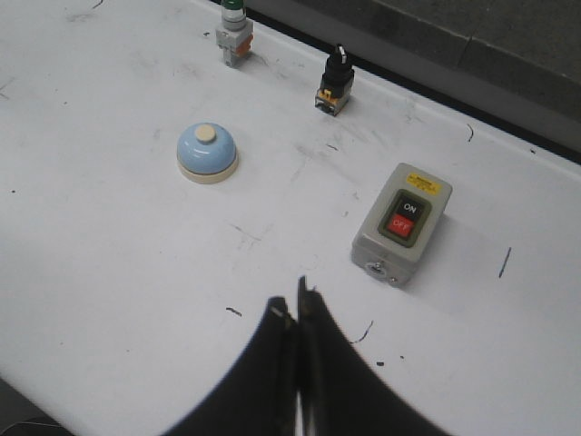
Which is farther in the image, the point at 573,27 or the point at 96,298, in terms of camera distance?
the point at 573,27

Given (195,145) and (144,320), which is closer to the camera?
(144,320)

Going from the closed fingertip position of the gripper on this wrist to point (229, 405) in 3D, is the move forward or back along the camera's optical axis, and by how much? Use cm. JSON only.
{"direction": "back", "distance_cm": 4.9}

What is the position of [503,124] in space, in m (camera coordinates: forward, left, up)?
(0.533, -0.255, 0.097)

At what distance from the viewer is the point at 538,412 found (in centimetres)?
36.0

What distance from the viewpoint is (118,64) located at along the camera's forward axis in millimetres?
534

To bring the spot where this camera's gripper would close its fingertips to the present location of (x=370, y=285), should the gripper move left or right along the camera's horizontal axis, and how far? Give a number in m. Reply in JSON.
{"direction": "right", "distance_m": 0.073}

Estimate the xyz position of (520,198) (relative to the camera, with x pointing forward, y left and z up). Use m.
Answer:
(0.473, -0.244, 0.009)

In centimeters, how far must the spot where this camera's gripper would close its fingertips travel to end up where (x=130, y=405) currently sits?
28.1

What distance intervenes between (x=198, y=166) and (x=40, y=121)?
189 mm

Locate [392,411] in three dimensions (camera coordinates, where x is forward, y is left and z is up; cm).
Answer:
(6.5, -1.5, -3.0)

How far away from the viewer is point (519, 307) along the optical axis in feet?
1.337

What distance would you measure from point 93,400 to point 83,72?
364 mm

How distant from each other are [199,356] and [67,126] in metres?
0.287

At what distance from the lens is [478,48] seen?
0.458m

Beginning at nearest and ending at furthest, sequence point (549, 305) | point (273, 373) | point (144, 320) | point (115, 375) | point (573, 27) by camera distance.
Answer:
point (273, 373), point (115, 375), point (144, 320), point (549, 305), point (573, 27)

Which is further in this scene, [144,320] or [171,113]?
[171,113]

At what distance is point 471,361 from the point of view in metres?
0.378

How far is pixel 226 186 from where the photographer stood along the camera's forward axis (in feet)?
1.490

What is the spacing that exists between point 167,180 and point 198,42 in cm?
21.3

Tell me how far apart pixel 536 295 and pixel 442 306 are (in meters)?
0.091

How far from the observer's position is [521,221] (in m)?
0.458

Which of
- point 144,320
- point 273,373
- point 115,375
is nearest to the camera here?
point 273,373

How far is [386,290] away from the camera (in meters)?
0.407

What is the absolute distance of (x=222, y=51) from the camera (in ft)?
1.834

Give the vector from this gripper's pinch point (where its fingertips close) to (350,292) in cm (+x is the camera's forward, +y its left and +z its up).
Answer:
(28.6, -5.4, -4.5)

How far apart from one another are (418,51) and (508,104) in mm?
117
